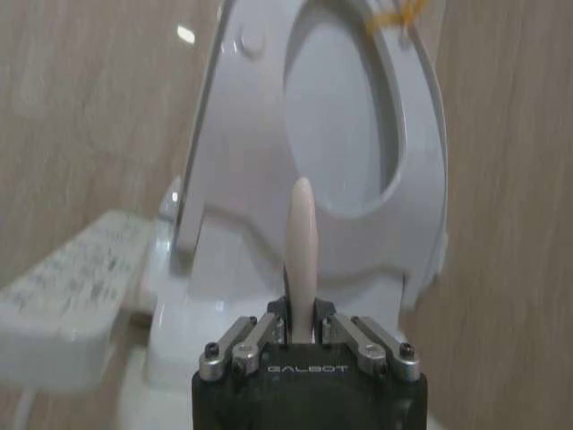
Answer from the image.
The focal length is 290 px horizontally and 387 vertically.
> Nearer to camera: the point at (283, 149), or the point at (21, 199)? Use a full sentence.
Comparing the point at (283, 149) and the point at (21, 199), the smaller distance from the camera belongs to the point at (283, 149).
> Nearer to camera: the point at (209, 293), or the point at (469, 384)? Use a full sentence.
Comparing the point at (209, 293) and the point at (469, 384), the smaller distance from the camera belongs to the point at (209, 293).
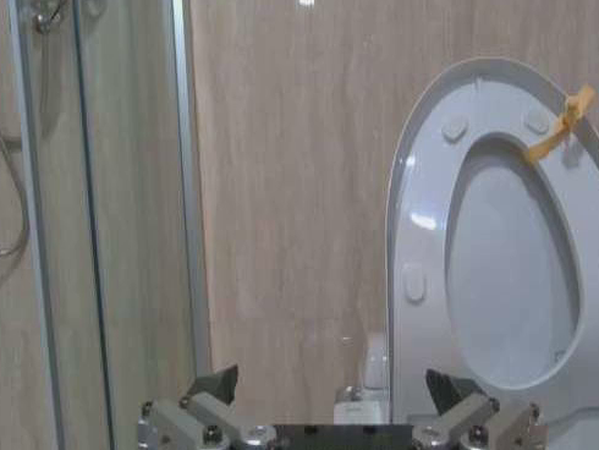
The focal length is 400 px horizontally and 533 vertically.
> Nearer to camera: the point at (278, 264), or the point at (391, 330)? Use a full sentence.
Comparing the point at (278, 264) and the point at (391, 330), the smaller distance from the camera belongs to the point at (391, 330).
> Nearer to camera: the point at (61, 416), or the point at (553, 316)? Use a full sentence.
Comparing the point at (61, 416) and the point at (553, 316), the smaller distance from the camera belongs to the point at (61, 416).
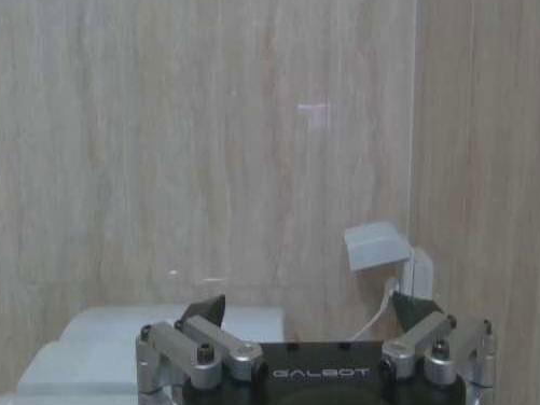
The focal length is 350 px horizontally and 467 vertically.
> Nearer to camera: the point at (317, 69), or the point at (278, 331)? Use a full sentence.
Comparing the point at (317, 69) and the point at (278, 331), the smaller distance from the camera belongs to the point at (278, 331).
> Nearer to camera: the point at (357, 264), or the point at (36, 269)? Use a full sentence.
Comparing the point at (357, 264) and the point at (36, 269), the smaller distance from the camera belongs to the point at (357, 264).
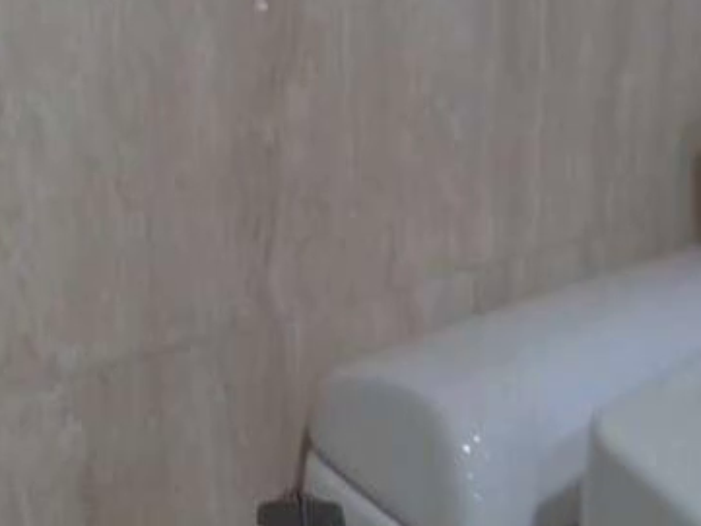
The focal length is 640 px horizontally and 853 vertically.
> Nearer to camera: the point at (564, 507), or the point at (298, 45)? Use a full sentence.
Comparing the point at (564, 507) and the point at (298, 45), the smaller distance from the camera belongs to the point at (564, 507).
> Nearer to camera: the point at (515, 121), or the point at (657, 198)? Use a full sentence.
Comparing the point at (515, 121) and the point at (657, 198), the smaller distance from the camera belongs to the point at (515, 121).
